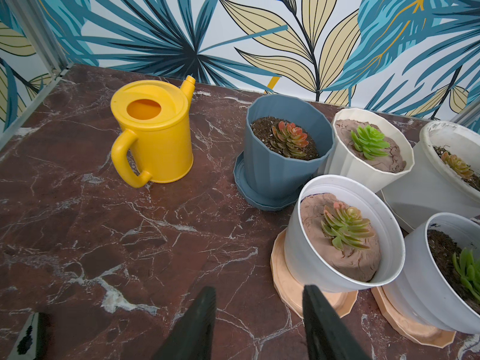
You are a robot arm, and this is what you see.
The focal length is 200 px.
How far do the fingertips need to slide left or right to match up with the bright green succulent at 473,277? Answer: right by 25.9 centimetres
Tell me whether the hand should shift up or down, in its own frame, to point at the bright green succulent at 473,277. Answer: down
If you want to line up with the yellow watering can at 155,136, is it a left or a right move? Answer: left
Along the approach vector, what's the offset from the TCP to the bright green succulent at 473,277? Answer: 10.4 centimetres
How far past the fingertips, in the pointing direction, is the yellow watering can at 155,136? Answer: 19.9 centimetres
